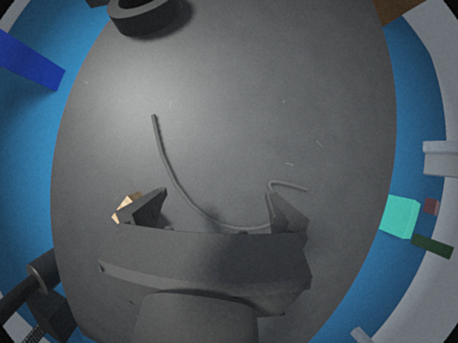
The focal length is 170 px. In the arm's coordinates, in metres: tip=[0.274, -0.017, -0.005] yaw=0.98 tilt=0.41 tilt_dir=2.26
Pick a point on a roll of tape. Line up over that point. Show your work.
Roll of tape: pixel (142, 16)
Where the gripper would land: (212, 180)
Offset right in the picture ≈ -0.107 m
Offset up in the picture ≈ 0.219 m
Picture right, in the arm's axes = (cos(yaw), sin(yaw)) = (cos(0.98), sin(0.98)) = (0.557, 0.830)
Picture up, in the arm's axes = (-sin(yaw), cos(yaw)) = (-0.830, 0.557)
Move = offset right × picture right + offset up × picture up = -0.107 × (0.557, 0.830) + 0.219 × (-0.830, 0.557) = (-0.241, 0.033) m
Goal = tip + move = (0.274, -0.017) + (-0.241, 0.033) = (0.033, 0.016) m
Distance to move = √((-0.241)² + 0.033²) = 0.243 m
Already lined up (within 0.02 m)? 0.243 ≥ 0.02, so no
